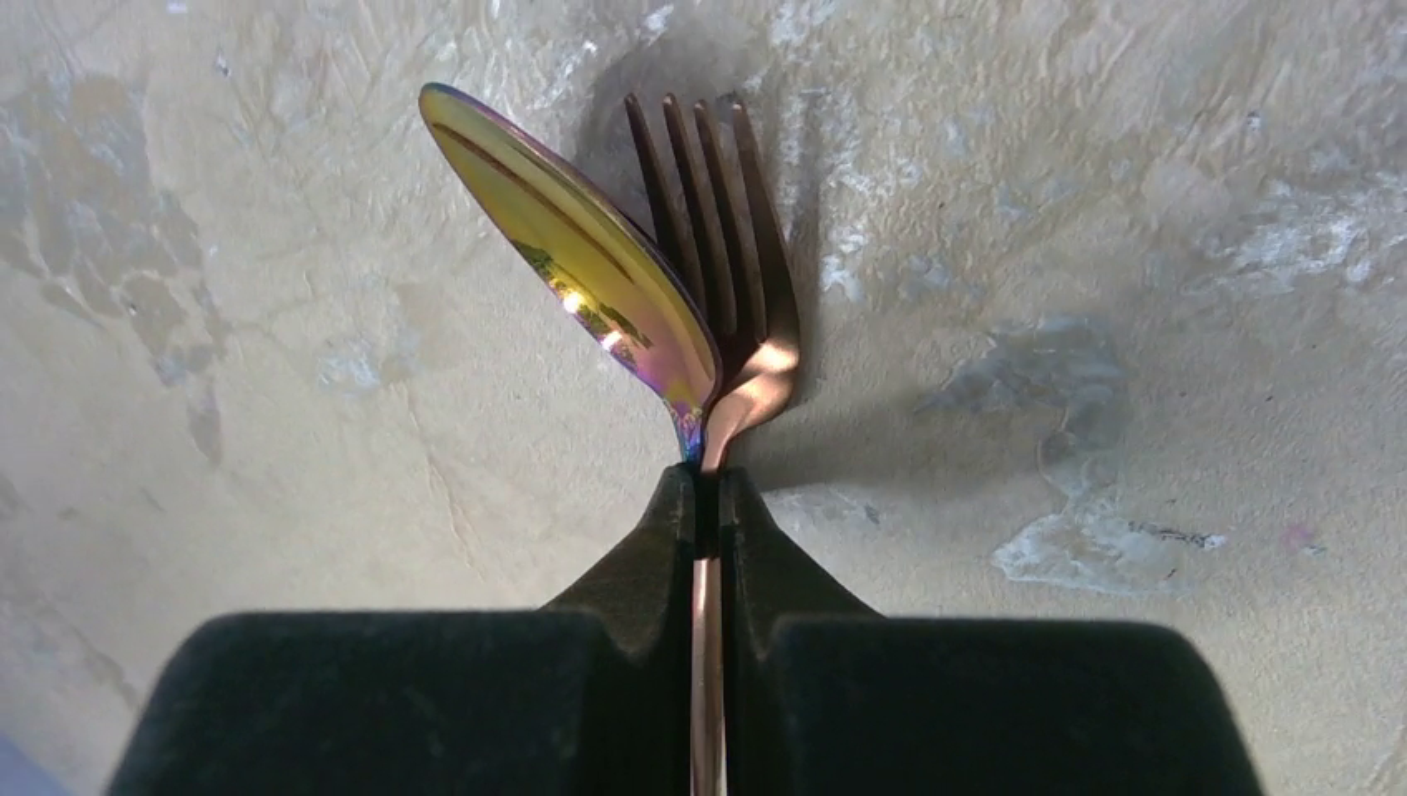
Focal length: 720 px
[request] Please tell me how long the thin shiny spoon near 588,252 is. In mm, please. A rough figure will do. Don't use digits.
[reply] sixty-six millimetres
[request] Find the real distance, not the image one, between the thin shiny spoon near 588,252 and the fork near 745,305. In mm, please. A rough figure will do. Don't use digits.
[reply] twenty-nine millimetres
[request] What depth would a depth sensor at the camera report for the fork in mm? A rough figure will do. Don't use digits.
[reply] one hundred twenty-eight millimetres
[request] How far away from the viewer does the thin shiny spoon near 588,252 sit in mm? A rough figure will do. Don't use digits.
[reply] one hundred twenty-one millimetres
